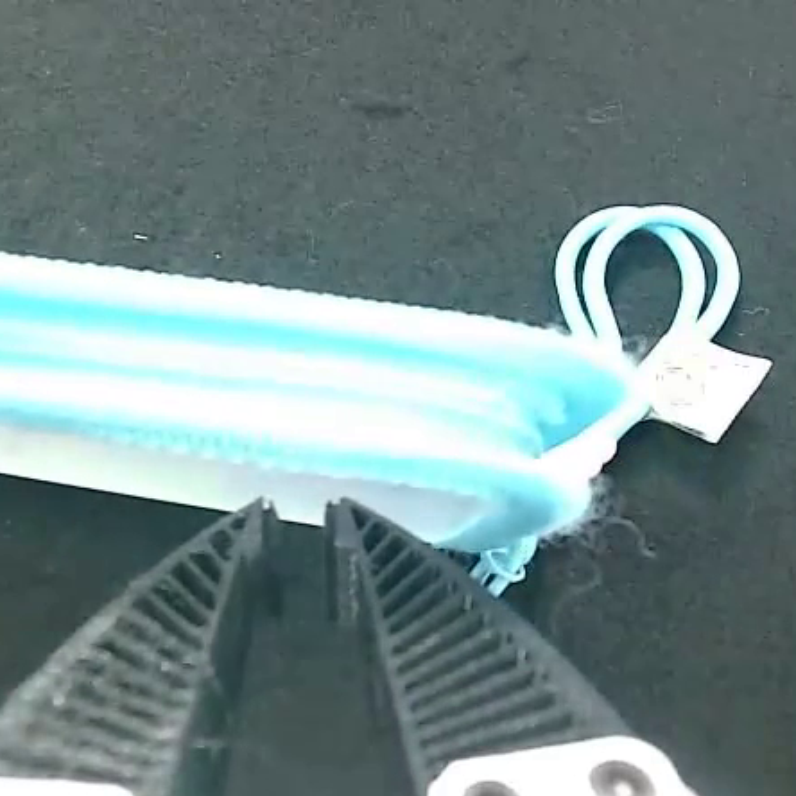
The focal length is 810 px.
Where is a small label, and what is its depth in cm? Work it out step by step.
Location: (703, 384)
Endpoints: (645, 361), (744, 403)
Span in pixels = sqrt((744 - 645)**2 + (403 - 361)**2) = 108 px
Real span ~ 2.8 cm
Depth = focal length * real span / span in pixels = 810 * 2.8 / 108 = 21.0 cm
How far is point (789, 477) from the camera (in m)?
0.215
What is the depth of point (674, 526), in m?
0.207
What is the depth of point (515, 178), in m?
0.261
